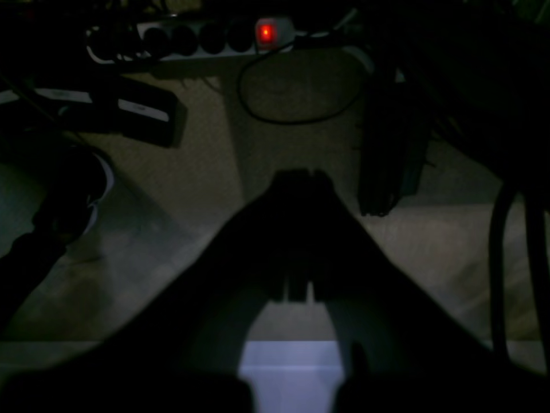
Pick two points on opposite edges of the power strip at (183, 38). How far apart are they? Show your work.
Actual size ≈ 30.3 cm
Opposite edges: (87, 45), (295, 32)
Size in the image = √((295 - 87)² + (45 - 32)²) = 208 px
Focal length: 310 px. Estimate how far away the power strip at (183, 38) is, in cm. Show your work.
Distance from the camera = focal length × actual size / size in the image = 310 × 30.3 / 208 = 45.2 cm
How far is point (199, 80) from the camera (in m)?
0.568
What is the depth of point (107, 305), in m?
1.064
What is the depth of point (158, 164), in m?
0.687
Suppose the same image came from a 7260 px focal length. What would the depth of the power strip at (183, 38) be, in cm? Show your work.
Distance from the camera = focal length × actual size / size in the image = 7260 × 30.3 / 208 = 1057.6 cm
